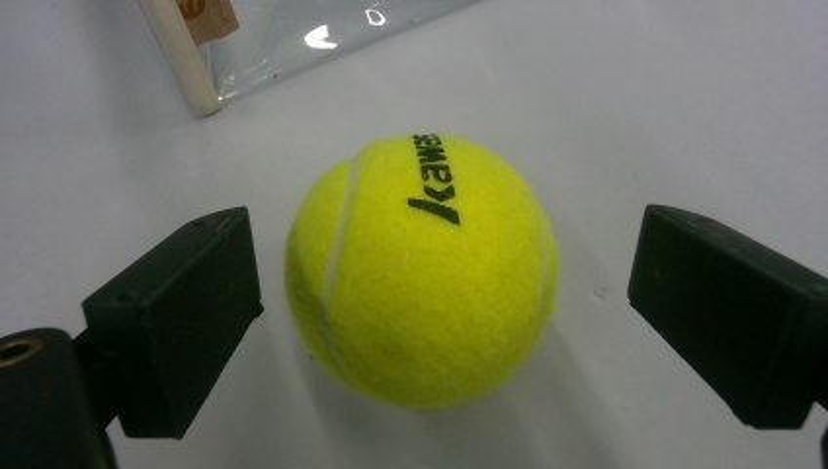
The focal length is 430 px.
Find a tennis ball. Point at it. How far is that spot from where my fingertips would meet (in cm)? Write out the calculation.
Where the fingertips would meet: pixel (446, 259), depth ≈ 11.2 cm
Tennis ball: pixel (422, 268), depth ≈ 7.8 cm
Forward = object depth - fingertip depth = 7.8 - 11.2 = -3.4 cm
Right of the fingertips ≈ -0.7 cm
Down from the fingertips ≈ 0.0 cm
Straight-line distance = sqrt(forward^2 + right^2 + down^2) = sqrt((-3.4)^2 + (-0.7)^2 + 0.0^2) = 3.5 cm
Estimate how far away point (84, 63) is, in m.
0.183
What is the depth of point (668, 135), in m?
0.164
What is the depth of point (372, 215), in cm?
8.2
